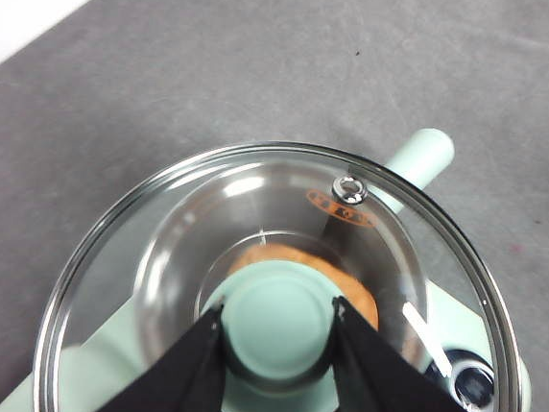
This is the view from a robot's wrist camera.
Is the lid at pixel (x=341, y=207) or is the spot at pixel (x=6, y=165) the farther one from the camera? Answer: spot at pixel (x=6, y=165)
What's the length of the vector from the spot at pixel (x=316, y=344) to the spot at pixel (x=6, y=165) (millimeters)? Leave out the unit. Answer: 419
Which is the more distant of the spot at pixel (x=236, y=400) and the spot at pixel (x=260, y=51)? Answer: spot at pixel (x=260, y=51)
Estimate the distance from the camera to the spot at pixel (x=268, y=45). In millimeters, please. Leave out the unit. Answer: 490
